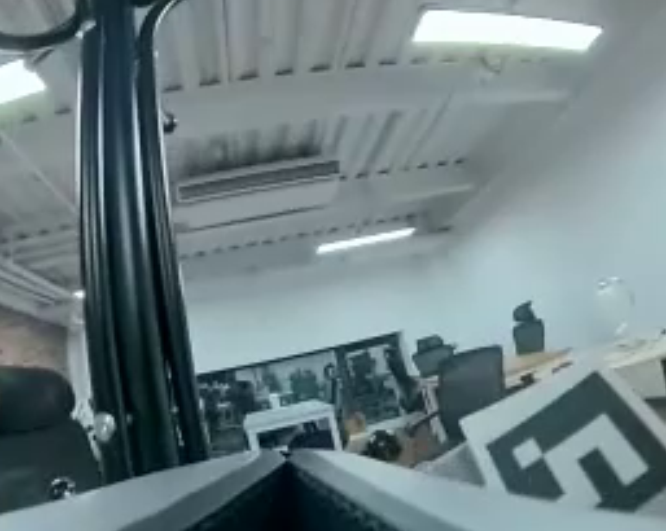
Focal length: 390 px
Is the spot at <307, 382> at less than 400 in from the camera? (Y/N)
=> Y
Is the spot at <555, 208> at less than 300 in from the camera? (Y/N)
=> Y
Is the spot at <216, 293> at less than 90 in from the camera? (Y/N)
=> N
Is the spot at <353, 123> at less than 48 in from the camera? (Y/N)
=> N
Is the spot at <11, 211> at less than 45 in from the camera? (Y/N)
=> N
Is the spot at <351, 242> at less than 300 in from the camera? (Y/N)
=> Y
